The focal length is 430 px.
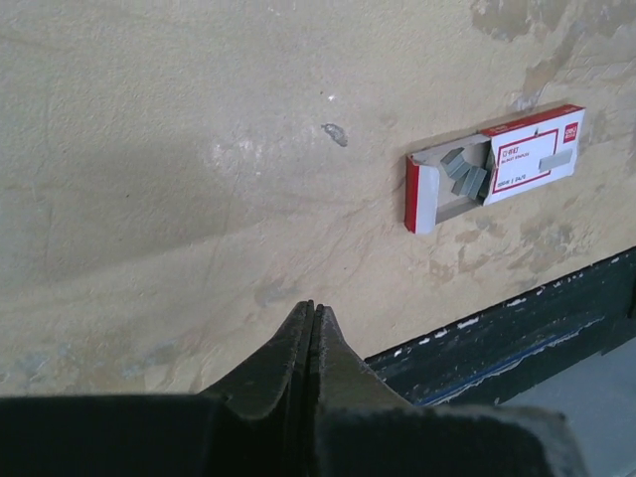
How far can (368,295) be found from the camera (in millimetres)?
232

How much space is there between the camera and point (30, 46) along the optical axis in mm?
123

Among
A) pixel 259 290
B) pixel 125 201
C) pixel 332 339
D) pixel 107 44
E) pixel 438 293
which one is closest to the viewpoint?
pixel 332 339

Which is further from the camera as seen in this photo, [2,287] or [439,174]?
[439,174]

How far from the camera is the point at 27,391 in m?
0.171

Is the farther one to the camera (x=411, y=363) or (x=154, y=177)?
(x=411, y=363)

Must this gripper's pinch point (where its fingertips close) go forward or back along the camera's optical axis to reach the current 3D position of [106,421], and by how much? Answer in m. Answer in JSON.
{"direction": "back", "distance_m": 0.116}

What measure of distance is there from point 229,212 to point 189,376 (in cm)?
8.5

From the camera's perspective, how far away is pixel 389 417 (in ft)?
0.104

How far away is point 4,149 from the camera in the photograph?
0.132 m

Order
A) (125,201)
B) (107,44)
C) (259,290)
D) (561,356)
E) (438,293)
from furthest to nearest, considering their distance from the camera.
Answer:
(561,356)
(438,293)
(259,290)
(125,201)
(107,44)

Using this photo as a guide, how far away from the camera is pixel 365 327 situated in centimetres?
24.3

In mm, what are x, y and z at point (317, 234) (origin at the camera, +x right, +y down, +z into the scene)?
(0, -2, 198)

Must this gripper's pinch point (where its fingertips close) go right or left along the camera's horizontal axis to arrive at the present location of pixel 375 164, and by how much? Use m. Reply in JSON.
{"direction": "right", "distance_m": 0.027}

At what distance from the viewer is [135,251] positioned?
6.47 inches

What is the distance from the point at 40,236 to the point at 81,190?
21mm

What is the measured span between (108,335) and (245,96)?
11.0 cm

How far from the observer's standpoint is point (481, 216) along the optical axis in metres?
0.244

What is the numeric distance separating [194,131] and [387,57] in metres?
0.082

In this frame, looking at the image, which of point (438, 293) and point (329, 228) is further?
point (438, 293)

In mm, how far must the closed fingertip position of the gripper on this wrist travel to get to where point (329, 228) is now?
59

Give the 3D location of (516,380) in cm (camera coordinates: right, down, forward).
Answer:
(16.5, 11.8, 34.6)

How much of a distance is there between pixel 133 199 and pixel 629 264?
0.393m

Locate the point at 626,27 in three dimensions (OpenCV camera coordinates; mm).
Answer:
(169, -115, 224)

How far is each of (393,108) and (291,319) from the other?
4.22 inches

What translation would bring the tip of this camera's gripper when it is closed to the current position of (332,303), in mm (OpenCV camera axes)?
(9, 8, 74)

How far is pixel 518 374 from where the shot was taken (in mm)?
342
